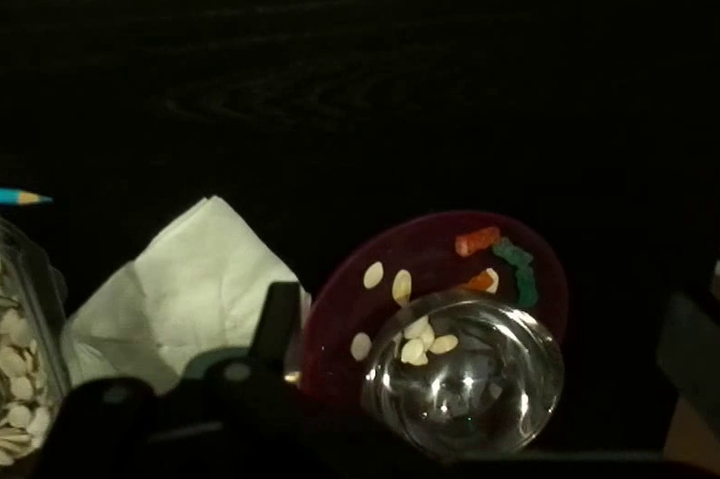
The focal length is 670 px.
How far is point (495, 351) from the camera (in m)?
0.428
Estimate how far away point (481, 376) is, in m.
0.430
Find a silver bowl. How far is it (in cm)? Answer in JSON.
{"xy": [467, 404], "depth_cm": 43.2}
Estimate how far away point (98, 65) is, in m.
0.317
